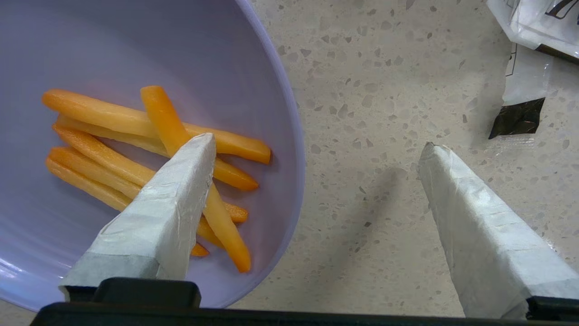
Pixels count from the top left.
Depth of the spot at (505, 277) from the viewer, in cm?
7.3 cm
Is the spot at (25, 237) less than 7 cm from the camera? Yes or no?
No
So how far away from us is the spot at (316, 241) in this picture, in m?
0.161 m
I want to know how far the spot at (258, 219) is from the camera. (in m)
0.147 m
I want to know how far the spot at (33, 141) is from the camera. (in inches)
5.8 in
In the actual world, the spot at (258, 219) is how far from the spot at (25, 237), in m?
0.133 m
